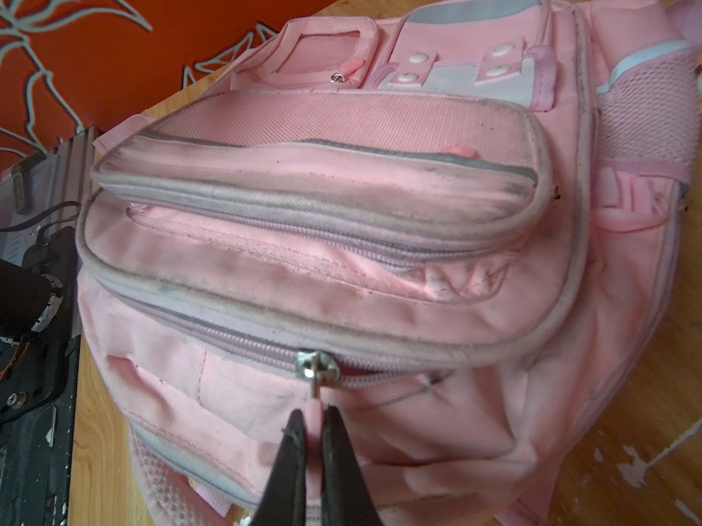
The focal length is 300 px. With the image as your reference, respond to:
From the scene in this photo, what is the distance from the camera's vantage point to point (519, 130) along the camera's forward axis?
14.4 centimetres

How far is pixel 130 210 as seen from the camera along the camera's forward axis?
0.132 metres

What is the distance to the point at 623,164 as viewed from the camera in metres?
0.169

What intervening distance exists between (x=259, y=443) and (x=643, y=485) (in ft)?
0.634

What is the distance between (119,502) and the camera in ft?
0.646

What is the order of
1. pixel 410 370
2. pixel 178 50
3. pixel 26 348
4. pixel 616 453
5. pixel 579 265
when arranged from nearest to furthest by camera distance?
pixel 410 370 < pixel 579 265 < pixel 616 453 < pixel 26 348 < pixel 178 50

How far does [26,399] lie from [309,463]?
0.333 meters

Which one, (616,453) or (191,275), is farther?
(616,453)

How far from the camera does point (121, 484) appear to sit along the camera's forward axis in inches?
7.93

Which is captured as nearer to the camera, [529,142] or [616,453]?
[529,142]

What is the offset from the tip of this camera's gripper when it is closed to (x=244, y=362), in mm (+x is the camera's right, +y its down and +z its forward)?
(-25, -15, 7)

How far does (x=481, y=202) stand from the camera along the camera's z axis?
0.354ft

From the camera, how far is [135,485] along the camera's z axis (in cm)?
20.0

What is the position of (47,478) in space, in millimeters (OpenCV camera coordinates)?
(-246, 164, 214)

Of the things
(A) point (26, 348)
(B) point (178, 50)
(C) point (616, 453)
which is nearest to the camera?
(C) point (616, 453)

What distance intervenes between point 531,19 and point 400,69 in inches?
3.82

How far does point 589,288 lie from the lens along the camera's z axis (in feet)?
0.422

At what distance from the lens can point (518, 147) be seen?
13.5 centimetres

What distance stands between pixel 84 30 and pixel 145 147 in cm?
40.9

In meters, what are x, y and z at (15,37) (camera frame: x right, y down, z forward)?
(-0.449, -0.284, 0.330)

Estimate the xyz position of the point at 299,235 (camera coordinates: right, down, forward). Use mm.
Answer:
(-20, -10, 109)

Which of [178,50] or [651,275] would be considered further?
[178,50]

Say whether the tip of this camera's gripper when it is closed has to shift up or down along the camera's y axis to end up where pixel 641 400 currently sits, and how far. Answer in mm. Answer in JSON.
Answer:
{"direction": "down", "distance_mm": 22}

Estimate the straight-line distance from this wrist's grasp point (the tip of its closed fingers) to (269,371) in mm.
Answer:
20

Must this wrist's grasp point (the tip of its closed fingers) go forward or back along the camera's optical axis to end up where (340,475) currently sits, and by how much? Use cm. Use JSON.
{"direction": "back", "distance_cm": 2.7}

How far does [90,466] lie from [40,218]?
33.5 centimetres

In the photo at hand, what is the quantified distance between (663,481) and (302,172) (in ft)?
0.742
